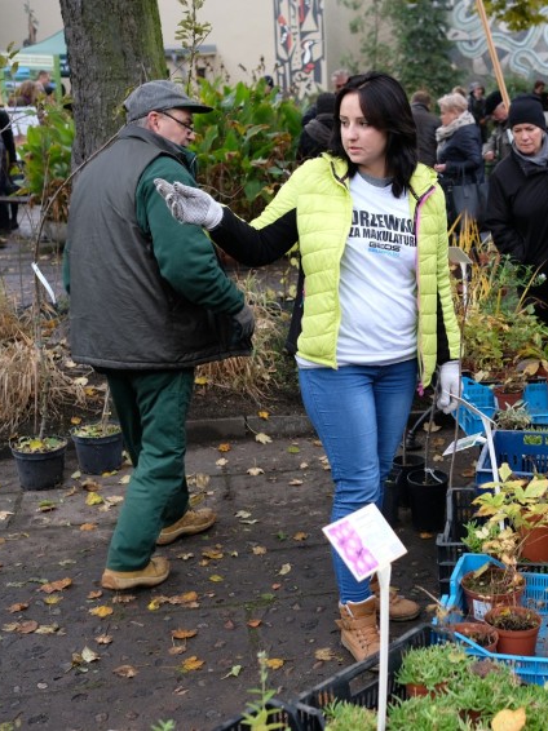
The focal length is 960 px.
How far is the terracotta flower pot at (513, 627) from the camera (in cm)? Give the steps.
Opposite edges: (484, 621), (541, 621)
Real size ~ 17.7 cm
Apparent size = 541 - 484 = 57 px
Depth = focal length * real size / apparent size = 960 * 17.7 / 57 = 298.1 cm
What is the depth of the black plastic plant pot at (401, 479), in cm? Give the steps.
Opposite edges: (415, 454), (395, 504)
Real size ~ 29.7 cm
Apparent size = sqrt((415 - 395)**2 + (504 - 454)**2) = 54 px
Depth = focal length * real size / apparent size = 960 * 29.7 / 54 = 528.0 cm
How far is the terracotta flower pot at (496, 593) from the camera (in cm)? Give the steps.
Opposite edges: (465, 602), (522, 575)
Real size ~ 21.2 cm
Apparent size = sqrt((522 - 465)**2 + (602 - 575)**2) = 63 px
Depth = focal length * real size / apparent size = 960 * 21.2 / 63 = 323.0 cm
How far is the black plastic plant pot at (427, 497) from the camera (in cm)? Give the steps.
Opposite edges: (427, 468), (427, 533)
Real size ~ 34.7 cm
Apparent size = 533 - 468 = 65 px
Depth = focal length * real size / apparent size = 960 * 34.7 / 65 = 512.5 cm
